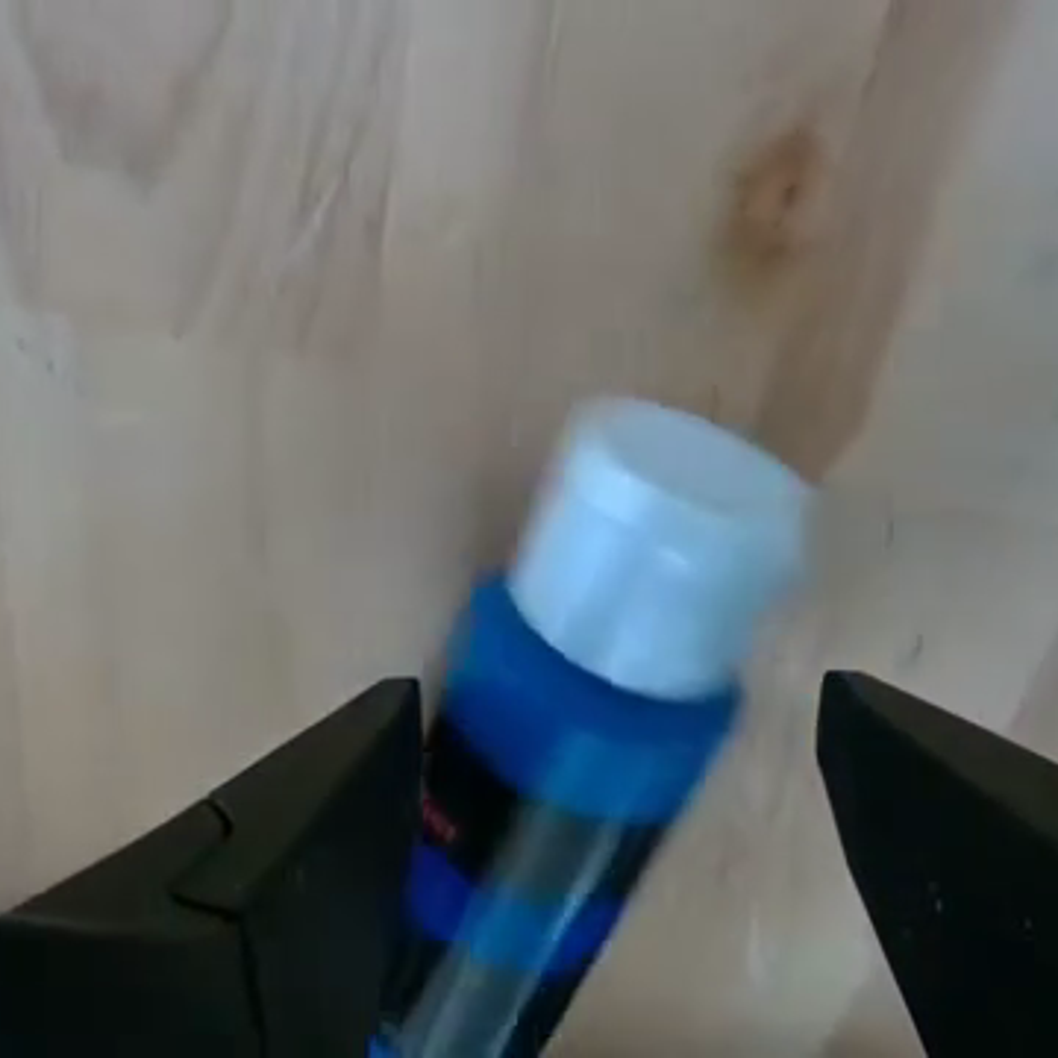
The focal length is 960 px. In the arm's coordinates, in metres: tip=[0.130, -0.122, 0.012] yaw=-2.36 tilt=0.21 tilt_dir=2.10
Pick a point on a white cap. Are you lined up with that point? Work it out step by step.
White cap: pixel (665, 539)
Going straight down, the gripper lands at: (613, 704)
Gap right in the image ~ 0.005 m
Gap up in the image ~ 0.023 m
Image right, in the arm's axes = (cos(yaw), sin(yaw)) = (cos(-2.36), sin(-2.36)) = (-0.710, -0.704)
Image up, in the arm's axes = (-sin(yaw), cos(yaw)) = (0.704, -0.710)
Move = gap right * image right + gap up * image up = 0.005 * (-0.710, -0.704) + 0.023 * (0.704, -0.710) = (0.013, -0.020) m
New position = tip + move = (0.130, -0.122) + (0.013, -0.020) = (0.143, -0.142) m
Distance to move = sqrt(0.013**2 + (-0.020)**2) = 0.024 m
Lined up (within 0.02 m)? 0.024 >= 0.02, so no
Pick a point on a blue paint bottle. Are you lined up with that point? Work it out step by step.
Blue paint bottle: pixel (598, 636)
Going straight down, the gripper lands at: (613, 704)
Gap right in the image ~ -0.001 m
Gap up in the image ~ 0.011 m
Image right, in the arm's axes = (cos(yaw), sin(yaw)) = (cos(-2.36), sin(-2.36)) = (-0.710, -0.704)
Image up, in the arm's axes = (-sin(yaw), cos(yaw)) = (0.704, -0.710)
Move = gap right * image right + gap up * image up = -0.001 * (-0.710, -0.704) + 0.011 * (0.704, -0.710) = (0.008, -0.007) m
New position = tip + move = (0.130, -0.122) + (0.008, -0.007) = (0.138, -0.129) m
Distance to move = sqrt(0.008**2 + (-0.007)**2) = 0.011 m
Lined up (within 0.02 m)? 0.011 < 0.02, so yes
